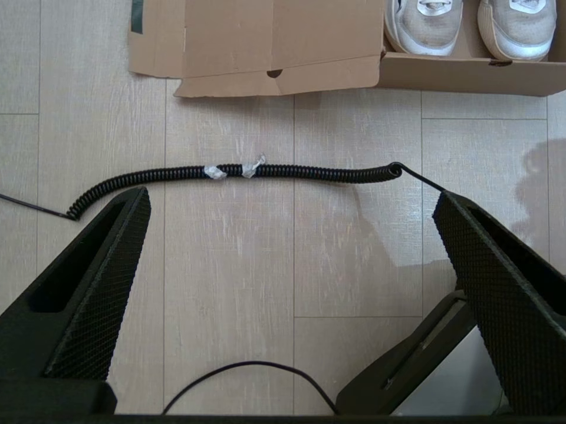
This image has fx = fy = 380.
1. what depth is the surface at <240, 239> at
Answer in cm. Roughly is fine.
That's 62 centimetres.
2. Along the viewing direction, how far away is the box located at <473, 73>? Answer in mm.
The camera is 566 millimetres from the box located at <473, 73>.
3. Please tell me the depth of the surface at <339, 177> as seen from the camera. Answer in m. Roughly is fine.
It's roughly 0.61 metres from the lens.
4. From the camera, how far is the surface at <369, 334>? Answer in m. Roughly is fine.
About 0.63 metres from the camera.
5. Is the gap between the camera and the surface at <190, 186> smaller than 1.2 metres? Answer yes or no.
yes
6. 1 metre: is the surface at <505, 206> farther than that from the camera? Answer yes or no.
no
